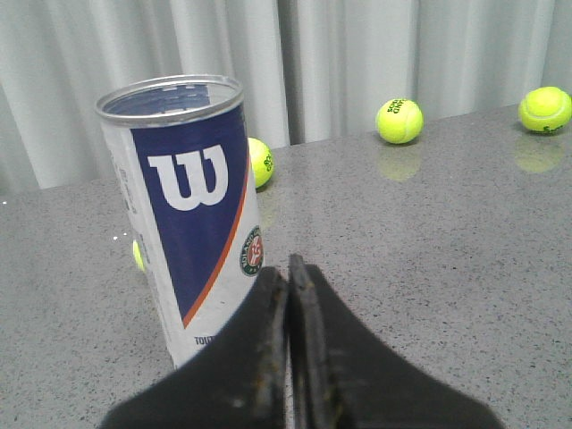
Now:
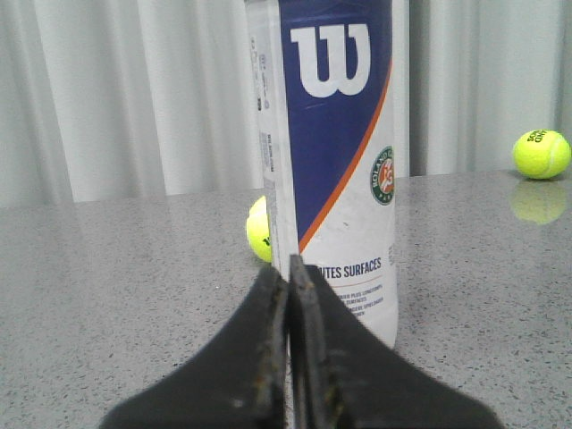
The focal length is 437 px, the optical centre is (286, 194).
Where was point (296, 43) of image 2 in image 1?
[155, 168]
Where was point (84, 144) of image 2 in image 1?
out of view
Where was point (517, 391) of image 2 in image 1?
hidden
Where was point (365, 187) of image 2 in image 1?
[236, 269]
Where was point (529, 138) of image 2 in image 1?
[389, 109]
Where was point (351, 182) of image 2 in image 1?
[223, 271]
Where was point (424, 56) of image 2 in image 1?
[293, 28]
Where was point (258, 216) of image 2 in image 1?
hidden
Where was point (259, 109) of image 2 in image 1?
[128, 210]
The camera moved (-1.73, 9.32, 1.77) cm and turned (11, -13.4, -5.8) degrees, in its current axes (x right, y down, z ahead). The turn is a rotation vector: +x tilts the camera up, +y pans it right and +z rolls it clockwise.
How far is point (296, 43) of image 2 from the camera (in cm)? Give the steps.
Match in image 1: (155, 168)
Lens distortion: small
With the camera's turn undone = (155, 168) rotated by (-11, 13.4, 5.8) degrees = (260, 244)
Parallax in y = 244 - 43 = 201 px
Pixels from centre = 244 - 194 = 50 px
Depth = (focal length * move down - pixels from centre * move ahead) / parallax = (437 * 9.32 - 50 * 1.77) / 201 = (4072.84 - 88.5) / 201 = 3984.34 / 201 = 19.8 cm
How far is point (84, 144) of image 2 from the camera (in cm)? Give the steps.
Match in image 1: out of view, so can't triangulate
Estimated depth ~ 65.7 cm
